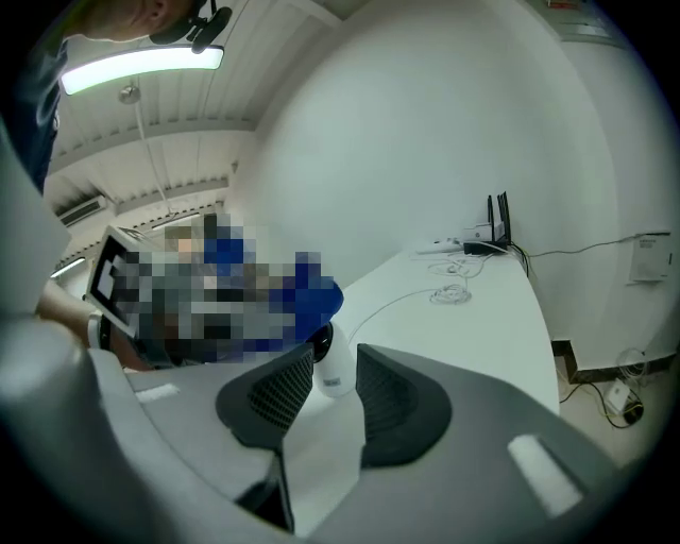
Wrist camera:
Using depth, how far is the surface at (214, 186) from the surface at (296, 224)? (in millimetres) No need to be exact. Write numbers in words.
Answer: Two thousand five hundred thirty-five millimetres
Which is closer to where the photo was taken from, the surface at (214, 186) or the surface at (338, 179)?
Answer: The surface at (338, 179)
What's the z-distance of the surface at (445, 168) from the camera? (in millimetres) No need to be exact. Write numbers in words.
Answer: Six hundred forty-five millimetres
Distance of the surface at (295, 218) from the lens? (in millimetres) No need to be exact. Write numbers in words.
Answer: One thousand five hundred eighty-four millimetres
Depth comparison between the surface at (296, 224) and the surface at (375, 321): which is farther?
Answer: The surface at (296, 224)
